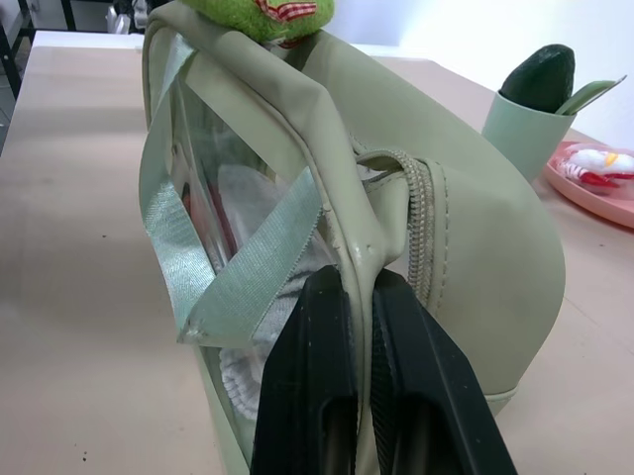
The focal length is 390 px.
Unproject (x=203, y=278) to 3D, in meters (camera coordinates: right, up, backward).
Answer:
(-0.048, -0.018, -0.173)

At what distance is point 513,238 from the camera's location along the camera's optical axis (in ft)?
0.34

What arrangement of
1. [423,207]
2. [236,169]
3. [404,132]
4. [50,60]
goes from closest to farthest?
[423,207], [404,132], [236,169], [50,60]

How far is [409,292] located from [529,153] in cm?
35.0

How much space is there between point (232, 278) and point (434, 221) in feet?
0.21

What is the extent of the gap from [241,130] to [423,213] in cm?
7.9

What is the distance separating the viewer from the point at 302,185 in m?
0.11

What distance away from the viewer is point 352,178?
3.79 inches

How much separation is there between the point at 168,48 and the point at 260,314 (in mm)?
148

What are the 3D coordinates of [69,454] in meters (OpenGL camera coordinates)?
(-0.104, -0.093, -0.167)

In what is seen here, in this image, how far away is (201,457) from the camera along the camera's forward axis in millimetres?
173

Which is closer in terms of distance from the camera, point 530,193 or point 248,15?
point 530,193

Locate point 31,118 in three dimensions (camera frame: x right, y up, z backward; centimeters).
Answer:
(-30.0, 12.8, -41.5)

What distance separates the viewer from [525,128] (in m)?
0.34

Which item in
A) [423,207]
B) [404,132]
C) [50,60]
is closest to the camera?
[423,207]

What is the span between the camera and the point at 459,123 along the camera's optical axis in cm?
12.5

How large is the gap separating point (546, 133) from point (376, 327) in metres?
0.36

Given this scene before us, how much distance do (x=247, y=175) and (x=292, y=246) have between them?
0.10 metres

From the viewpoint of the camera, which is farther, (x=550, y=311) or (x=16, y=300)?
(x=16, y=300)

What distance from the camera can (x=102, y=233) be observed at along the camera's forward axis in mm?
284

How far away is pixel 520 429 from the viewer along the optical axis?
20.3 centimetres

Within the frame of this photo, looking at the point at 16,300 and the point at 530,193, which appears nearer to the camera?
the point at 530,193

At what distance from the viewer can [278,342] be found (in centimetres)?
6.8
